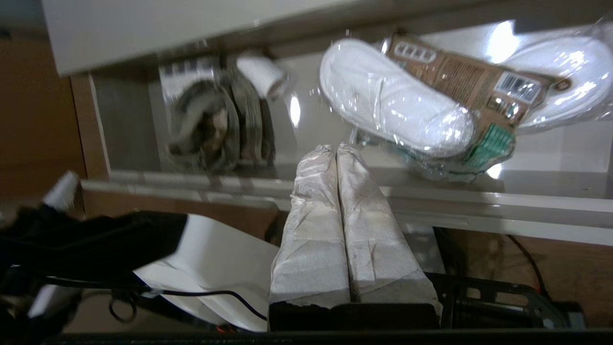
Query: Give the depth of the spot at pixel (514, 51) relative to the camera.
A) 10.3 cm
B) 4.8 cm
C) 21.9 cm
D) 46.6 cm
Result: D
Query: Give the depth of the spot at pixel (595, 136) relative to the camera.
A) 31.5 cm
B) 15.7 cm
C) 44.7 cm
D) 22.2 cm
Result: C
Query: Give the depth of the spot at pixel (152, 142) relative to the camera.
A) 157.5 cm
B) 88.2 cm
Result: B
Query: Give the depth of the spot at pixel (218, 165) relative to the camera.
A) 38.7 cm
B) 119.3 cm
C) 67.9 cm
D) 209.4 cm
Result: C
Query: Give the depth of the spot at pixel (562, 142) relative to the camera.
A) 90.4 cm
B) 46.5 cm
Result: B
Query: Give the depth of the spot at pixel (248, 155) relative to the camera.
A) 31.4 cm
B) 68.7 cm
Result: B
